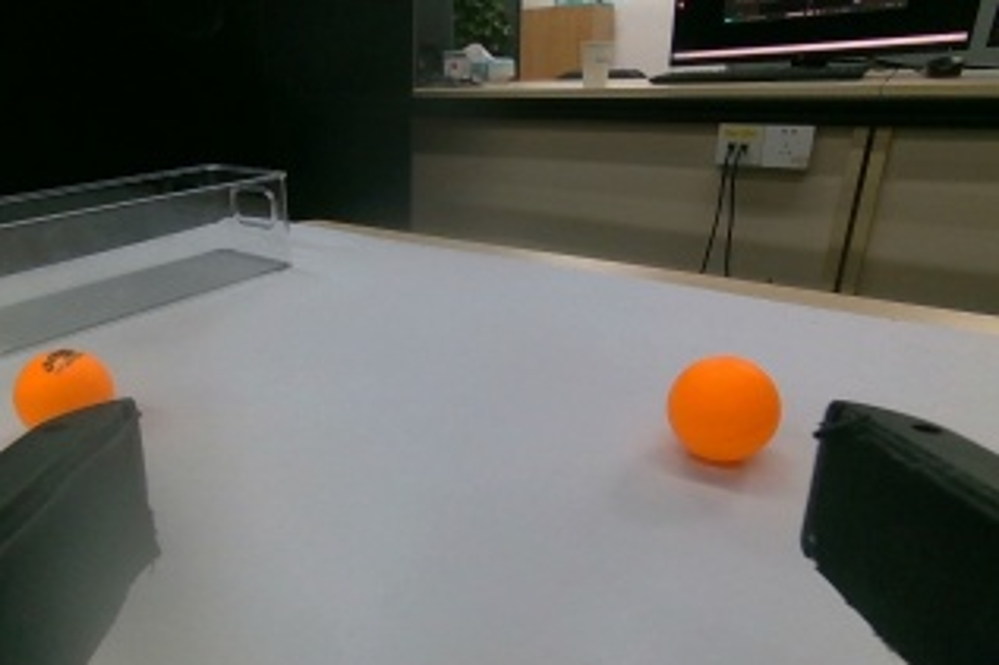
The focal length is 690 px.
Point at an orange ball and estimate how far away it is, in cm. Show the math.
Location: (726, 408)
Edge pixels: (724, 357), (724, 461)
Apparent size = 461 - 357 = 104 px
Actual size ≈ 3.9 cm
Depth = focal length × actual size / apparent size = 690 × 3.9 / 104 = 25.9 cm
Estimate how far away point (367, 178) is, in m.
1.29
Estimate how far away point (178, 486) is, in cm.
26.9
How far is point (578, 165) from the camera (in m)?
1.64
